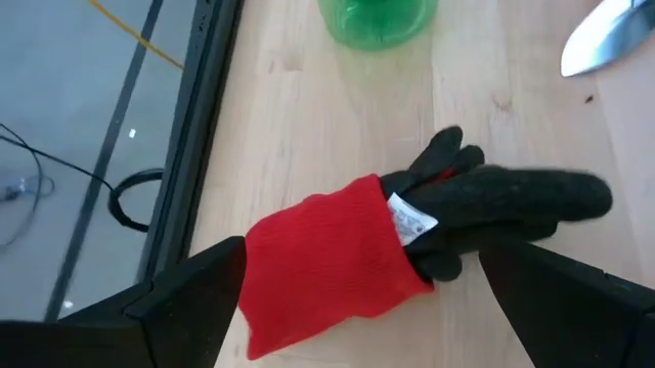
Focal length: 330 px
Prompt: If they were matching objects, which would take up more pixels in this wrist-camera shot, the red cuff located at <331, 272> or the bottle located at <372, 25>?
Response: the red cuff

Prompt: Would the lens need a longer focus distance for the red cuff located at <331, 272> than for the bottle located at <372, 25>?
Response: no

